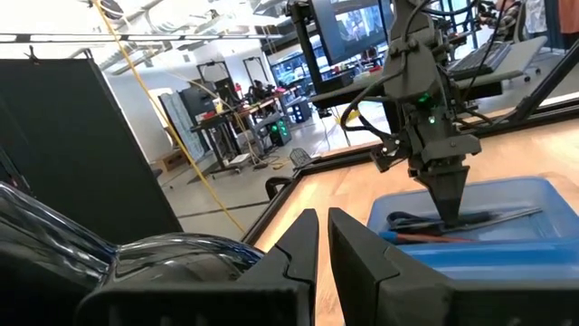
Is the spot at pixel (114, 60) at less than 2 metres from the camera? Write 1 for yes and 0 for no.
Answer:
0
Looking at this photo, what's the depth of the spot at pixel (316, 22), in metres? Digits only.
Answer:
1.074
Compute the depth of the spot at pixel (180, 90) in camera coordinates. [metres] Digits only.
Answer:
4.692
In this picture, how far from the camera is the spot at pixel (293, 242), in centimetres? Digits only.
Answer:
7.7
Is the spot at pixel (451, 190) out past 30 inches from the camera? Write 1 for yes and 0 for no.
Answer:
0
